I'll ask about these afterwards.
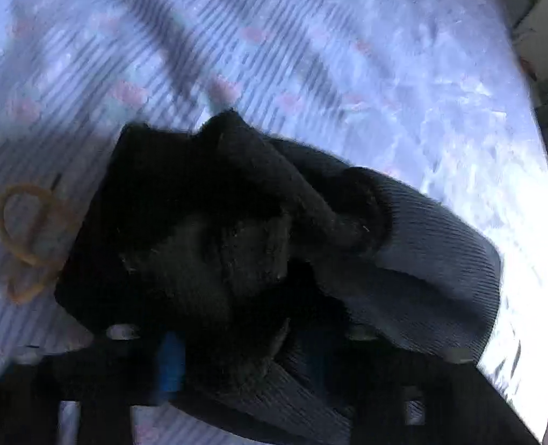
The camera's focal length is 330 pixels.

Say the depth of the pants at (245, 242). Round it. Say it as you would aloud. eleven centimetres
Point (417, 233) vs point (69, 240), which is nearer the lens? point (417, 233)
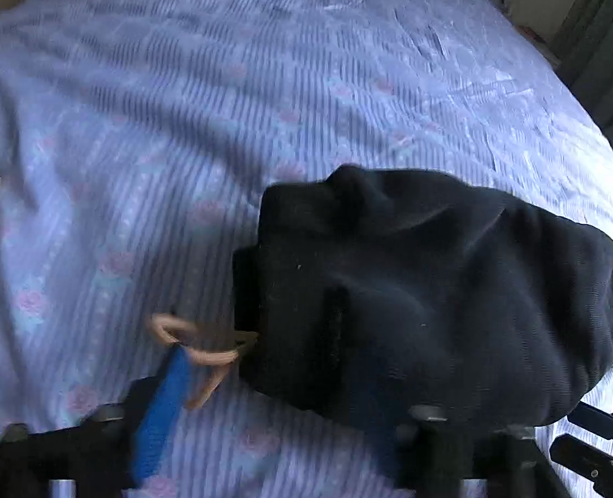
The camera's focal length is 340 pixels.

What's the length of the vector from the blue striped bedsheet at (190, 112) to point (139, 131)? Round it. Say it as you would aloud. five centimetres
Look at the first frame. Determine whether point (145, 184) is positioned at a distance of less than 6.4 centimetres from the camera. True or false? false
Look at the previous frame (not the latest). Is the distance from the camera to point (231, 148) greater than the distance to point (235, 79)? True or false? false
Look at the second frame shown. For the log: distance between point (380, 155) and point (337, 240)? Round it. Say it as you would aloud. sixteen centimetres
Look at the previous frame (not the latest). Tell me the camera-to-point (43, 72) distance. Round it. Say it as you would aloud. fifteen centimetres
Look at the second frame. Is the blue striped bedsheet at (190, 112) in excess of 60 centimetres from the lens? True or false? false
